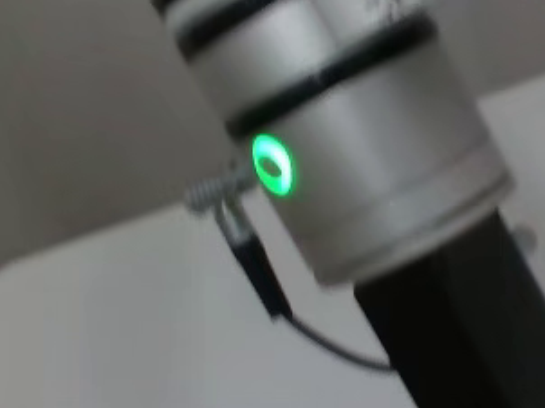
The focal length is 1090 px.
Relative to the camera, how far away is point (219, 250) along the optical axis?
0.680 m

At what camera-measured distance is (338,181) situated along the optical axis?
0.270 meters

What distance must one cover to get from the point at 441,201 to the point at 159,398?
346mm

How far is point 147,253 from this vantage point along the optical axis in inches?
27.63

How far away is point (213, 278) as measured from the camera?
65.6 centimetres

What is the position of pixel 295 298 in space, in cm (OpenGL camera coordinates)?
(1.2, -5.3, -61.4)

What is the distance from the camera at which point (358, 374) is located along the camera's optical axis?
55.0cm

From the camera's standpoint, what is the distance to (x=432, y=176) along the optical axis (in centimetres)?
27.0

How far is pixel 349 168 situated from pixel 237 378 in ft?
1.075

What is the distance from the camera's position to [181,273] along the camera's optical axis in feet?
2.205

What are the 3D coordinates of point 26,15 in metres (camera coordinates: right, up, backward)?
(-0.288, 0.222, -1.353)

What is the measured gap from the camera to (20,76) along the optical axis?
4.636 feet

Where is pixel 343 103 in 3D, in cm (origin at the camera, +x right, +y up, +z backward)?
(1.7, 2.4, -26.7)

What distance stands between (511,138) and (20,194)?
1.000 metres

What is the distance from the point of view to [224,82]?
277mm
